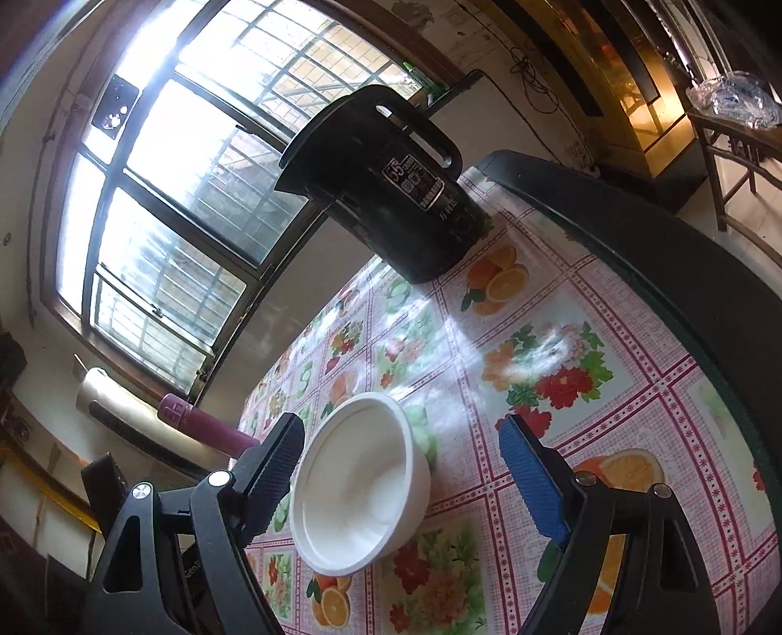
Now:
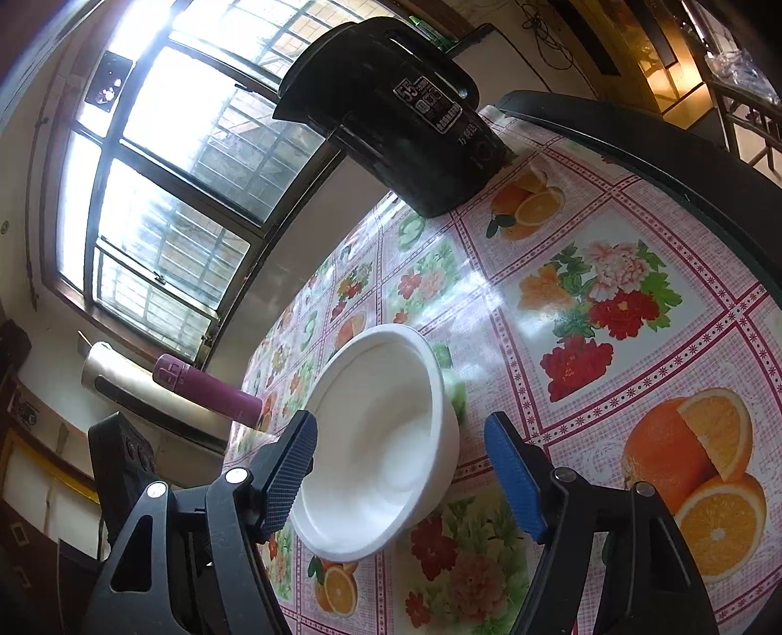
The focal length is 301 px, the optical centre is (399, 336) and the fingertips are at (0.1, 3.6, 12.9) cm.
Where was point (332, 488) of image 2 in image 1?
[328, 522]
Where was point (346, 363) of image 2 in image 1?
[340, 421]
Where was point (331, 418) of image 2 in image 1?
[327, 466]
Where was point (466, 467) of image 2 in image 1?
[436, 505]
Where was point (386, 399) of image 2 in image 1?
[372, 451]
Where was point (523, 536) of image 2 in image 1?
[479, 557]
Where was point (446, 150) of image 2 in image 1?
[429, 224]
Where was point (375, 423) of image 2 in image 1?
[363, 471]
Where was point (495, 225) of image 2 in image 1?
[468, 299]
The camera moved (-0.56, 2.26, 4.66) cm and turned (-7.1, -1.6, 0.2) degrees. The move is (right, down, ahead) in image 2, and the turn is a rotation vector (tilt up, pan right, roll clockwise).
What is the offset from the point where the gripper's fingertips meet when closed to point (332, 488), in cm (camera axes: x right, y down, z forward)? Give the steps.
Same point in image 1: (328, 522)
Lens distortion: too large to triangulate
Depth by eye ~ 20.0 cm
Right of the camera ~ -5.0 cm
Down from the camera ~ 11.4 cm
Offset = (right, down, depth) - fingertips = (-5.0, 11.4, 20.0) - (0.1, 3.6, 12.9) = (-5.1, 7.8, 7.1) cm
Between the fingers? no
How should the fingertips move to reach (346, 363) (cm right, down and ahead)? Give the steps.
Same point in image 1: (340, 421)
Lens distortion: too large to triangulate
Depth by eye ~ 21.6 cm
Right of the camera = (x - centre x) * depth / focal length = (346 - 399) * 21.6 / 301 = -3.8 cm
Down from the camera = (y - centre y) * depth / focal length = (363 - 336) * 21.6 / 301 = 1.9 cm
Offset = (right, down, depth) - fingertips = (-3.8, 1.9, 21.6) - (0.1, 3.6, 12.9) = (-3.9, -1.7, 8.7) cm
Between the fingers? no
